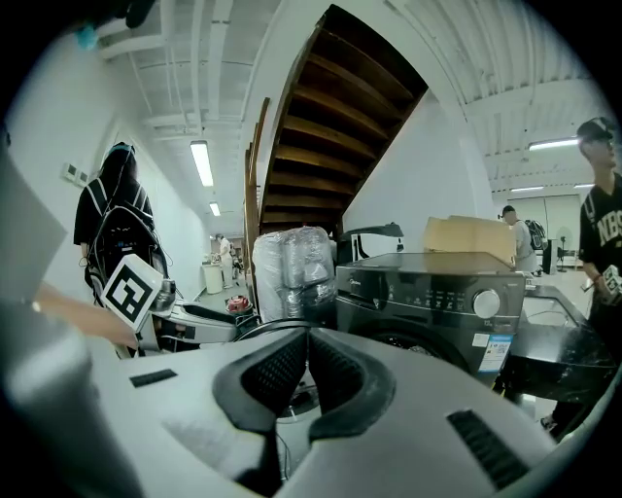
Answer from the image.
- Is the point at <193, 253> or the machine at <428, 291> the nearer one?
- Should be the machine at <428, 291>.
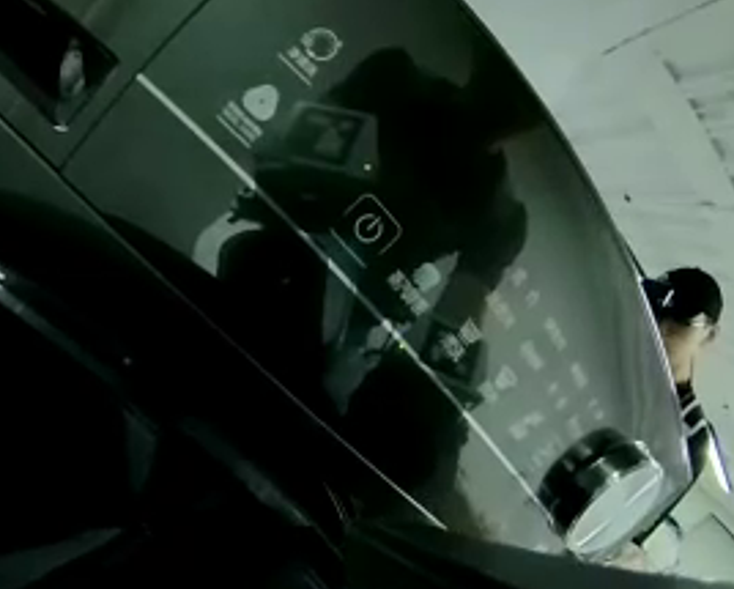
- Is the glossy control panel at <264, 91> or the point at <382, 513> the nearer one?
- Should be the glossy control panel at <264, 91>.
